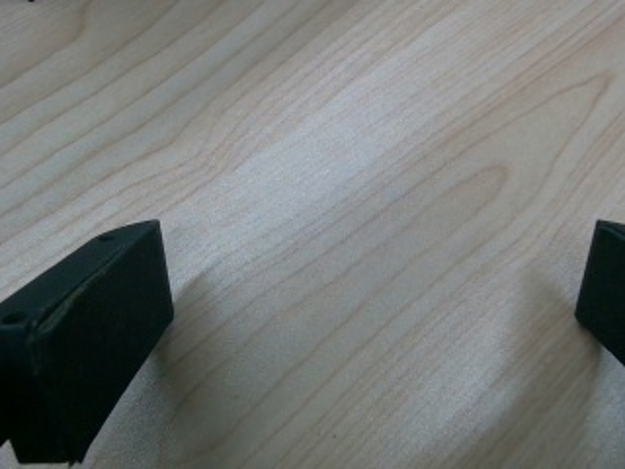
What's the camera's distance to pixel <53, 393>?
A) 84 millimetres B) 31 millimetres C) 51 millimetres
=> C
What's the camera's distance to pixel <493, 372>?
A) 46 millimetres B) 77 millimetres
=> B
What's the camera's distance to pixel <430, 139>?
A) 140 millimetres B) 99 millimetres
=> B
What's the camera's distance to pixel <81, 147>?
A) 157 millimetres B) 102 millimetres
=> B
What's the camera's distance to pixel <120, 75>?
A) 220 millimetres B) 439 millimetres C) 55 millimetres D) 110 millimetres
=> D
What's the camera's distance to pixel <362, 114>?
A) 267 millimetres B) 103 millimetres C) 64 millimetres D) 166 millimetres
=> B
